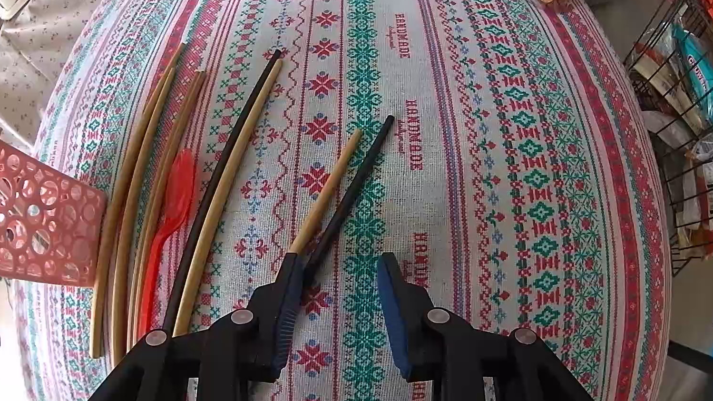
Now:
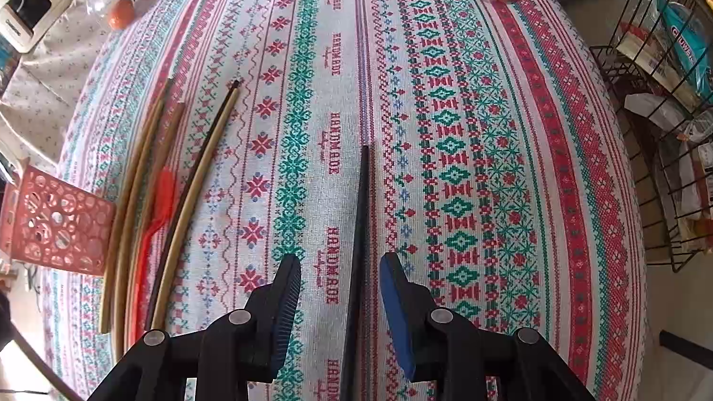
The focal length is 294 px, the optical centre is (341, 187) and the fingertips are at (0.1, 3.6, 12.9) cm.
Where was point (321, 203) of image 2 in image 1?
[404, 204]
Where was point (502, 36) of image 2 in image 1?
[558, 44]
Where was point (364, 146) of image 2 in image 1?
[447, 140]
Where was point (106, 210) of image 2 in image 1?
[96, 202]
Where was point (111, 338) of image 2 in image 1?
[106, 363]
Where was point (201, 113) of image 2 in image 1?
[230, 86]
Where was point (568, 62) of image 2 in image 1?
[613, 78]
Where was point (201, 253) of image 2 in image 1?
[239, 264]
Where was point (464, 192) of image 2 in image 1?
[546, 197]
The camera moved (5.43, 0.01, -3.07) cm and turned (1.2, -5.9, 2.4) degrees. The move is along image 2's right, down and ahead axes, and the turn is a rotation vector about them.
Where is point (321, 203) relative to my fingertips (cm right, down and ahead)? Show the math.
Match in image 1: (404, 204)
Lens distortion: small
Corrected for the turn = (404, 204) rotated by (-1.2, 5.9, -2.4) degrees = (437, 207)
Disparity in x = 437 - 321 = 116 px
Pixels from centre = 437 - 341 = 96 px
Depth = (focal length * move right - pixels from centre * move ahead) / disparity = (294 * 5.43 - 96 * (-3.07)) / 116 = (1596.42 - (-294.72)) / 116 = 1891.14 / 116 = 16.3 cm
Right of the camera = (x - centre x) * depth / focal length = (321 - 341) * 16.3 / 294 = -1.1 cm
Down from the camera = (y - centre y) * depth / focal length = (203 - 187) * 16.3 / 294 = 0.9 cm
Offset = (right, down, depth) - fingertips = (-1.1, 0.9, 16.3) - (0.1, 3.6, 12.9) = (-1.2, -2.7, 3.4) cm
If I closed now, would that point be between the fingertips? no
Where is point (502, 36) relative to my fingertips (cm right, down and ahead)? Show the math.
Match in image 1: (558, 44)
Lens distortion: too large to triangulate
Depth: about 16.8 cm
Right of the camera: about 11.5 cm
Down from the camera: about -10.8 cm
Offset = (right, down, depth) - fingertips = (11.5, -10.8, 16.8) - (0.1, 3.6, 12.9) = (11.4, -14.4, 3.9) cm
If I closed now, would that point be between the fingertips? no
